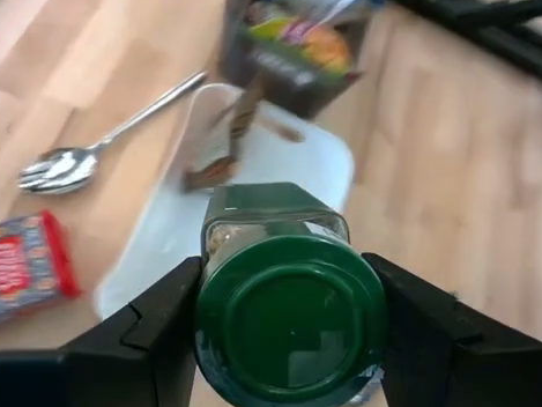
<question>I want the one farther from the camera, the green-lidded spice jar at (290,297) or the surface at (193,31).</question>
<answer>The surface at (193,31).</answer>
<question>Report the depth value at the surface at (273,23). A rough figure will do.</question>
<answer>The surface at (273,23) sits about 32 cm away.</answer>
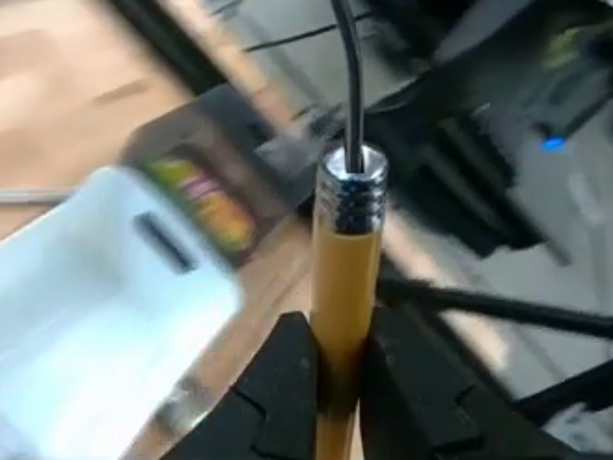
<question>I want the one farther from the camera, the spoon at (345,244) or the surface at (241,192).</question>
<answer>The surface at (241,192).</answer>
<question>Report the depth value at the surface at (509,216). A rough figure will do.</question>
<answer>The surface at (509,216) sits about 113 cm away.</answer>
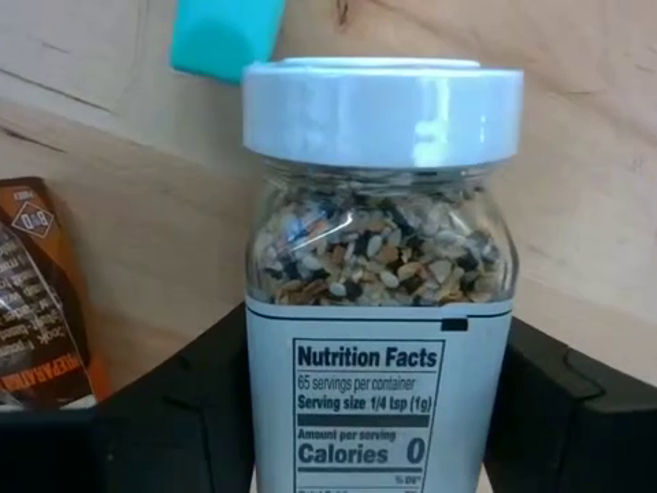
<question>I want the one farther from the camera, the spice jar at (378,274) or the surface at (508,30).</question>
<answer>The surface at (508,30).</answer>
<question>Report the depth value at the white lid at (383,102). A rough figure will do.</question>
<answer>The white lid at (383,102) sits about 5 cm away.</answer>
